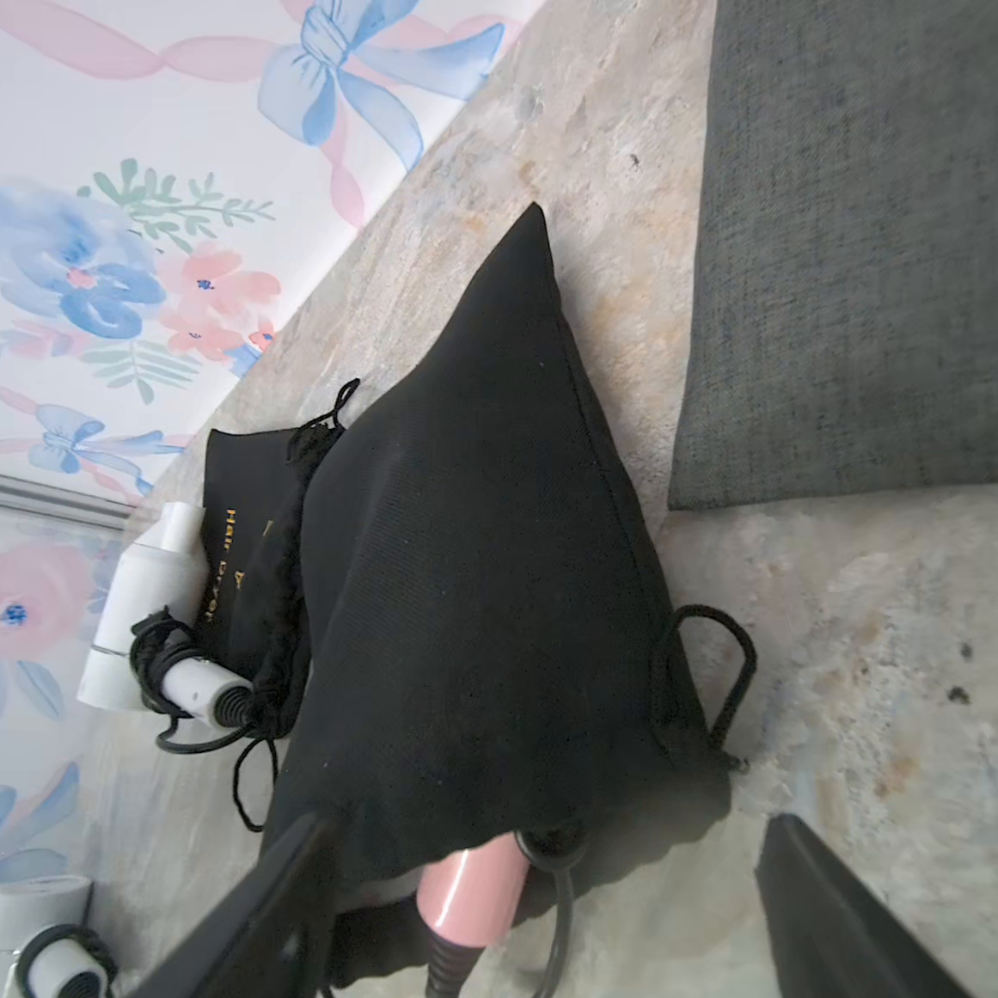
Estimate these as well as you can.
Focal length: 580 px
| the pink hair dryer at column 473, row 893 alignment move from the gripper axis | 2.8 cm to the left and 10.1 cm down. |
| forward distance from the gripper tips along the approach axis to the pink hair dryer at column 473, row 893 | 5.6 cm. |
